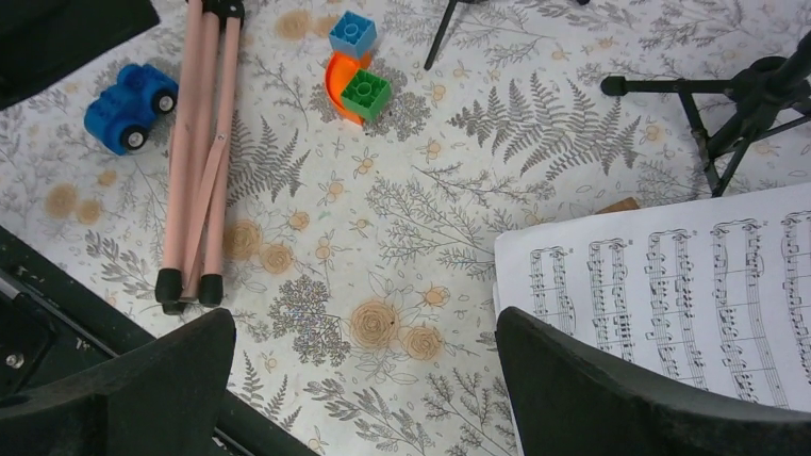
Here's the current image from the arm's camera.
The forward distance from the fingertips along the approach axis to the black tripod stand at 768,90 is 17.2 centimetres.
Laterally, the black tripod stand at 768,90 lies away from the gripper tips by 24.1 centimetres right.
